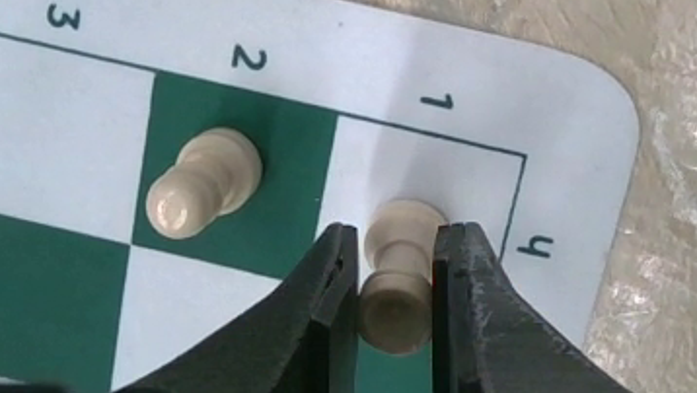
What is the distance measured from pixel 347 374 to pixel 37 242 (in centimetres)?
9.3

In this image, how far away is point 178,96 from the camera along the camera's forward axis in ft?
0.55

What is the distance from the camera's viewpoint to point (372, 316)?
140mm

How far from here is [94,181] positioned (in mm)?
177

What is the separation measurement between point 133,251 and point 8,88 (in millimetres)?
41

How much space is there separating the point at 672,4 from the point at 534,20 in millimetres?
26

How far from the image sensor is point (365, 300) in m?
0.14

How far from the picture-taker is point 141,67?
0.17 meters

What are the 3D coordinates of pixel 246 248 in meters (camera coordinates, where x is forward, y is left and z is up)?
(0.176, 0.020, -0.010)

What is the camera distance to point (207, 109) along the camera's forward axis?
0.17m

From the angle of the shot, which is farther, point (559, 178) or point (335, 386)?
point (559, 178)

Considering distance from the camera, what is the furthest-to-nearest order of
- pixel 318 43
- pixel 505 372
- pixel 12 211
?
pixel 12 211 → pixel 318 43 → pixel 505 372

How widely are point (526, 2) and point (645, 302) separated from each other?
0.07 metres

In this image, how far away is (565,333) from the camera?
0.558ft

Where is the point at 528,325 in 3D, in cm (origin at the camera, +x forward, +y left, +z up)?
(10.0, -2.2, -1.5)

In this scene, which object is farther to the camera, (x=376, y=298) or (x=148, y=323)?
(x=148, y=323)

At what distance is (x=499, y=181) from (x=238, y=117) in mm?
53

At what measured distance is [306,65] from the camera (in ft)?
0.53

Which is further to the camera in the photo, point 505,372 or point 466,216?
point 466,216

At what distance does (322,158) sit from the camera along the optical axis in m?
0.17

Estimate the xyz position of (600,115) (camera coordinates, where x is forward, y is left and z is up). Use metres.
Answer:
(0.155, -0.048, 0.015)

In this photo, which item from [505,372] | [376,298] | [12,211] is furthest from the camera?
[12,211]
